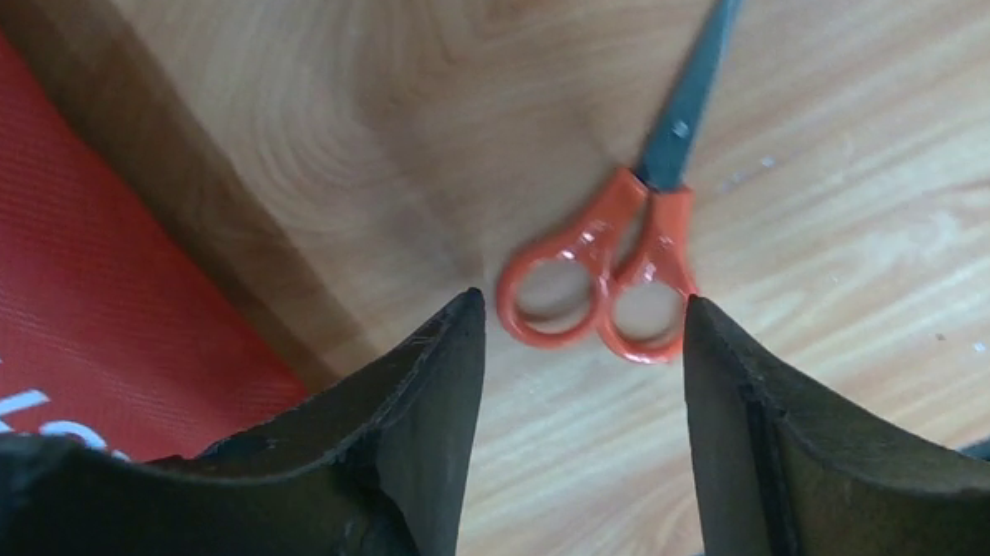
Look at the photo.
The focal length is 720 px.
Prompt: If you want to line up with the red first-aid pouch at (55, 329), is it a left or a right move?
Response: left

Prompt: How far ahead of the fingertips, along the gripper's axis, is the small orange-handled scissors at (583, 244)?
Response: 10mm

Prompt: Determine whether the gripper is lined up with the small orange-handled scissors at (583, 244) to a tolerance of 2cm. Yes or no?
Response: yes

